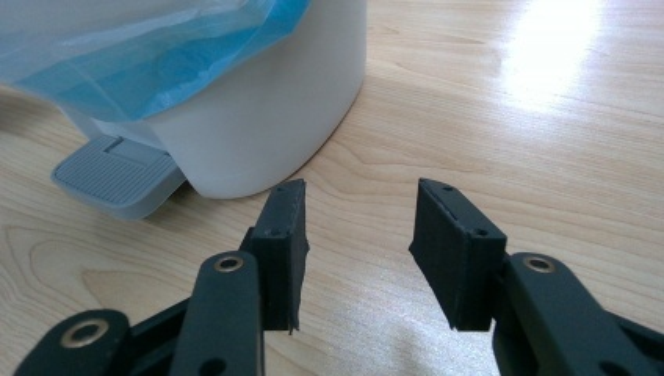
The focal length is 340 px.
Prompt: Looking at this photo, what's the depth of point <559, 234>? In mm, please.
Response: Roughly 157 millimeters.

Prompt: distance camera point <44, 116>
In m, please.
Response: About 0.271 meters from the camera.

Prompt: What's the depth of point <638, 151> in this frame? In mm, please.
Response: Depth: 184 millimeters.

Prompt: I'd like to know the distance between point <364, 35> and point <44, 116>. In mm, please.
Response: It comes to 260 millimeters.

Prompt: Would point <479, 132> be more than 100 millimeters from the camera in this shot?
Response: Yes

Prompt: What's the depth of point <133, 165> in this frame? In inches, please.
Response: About 6.8 inches from the camera.

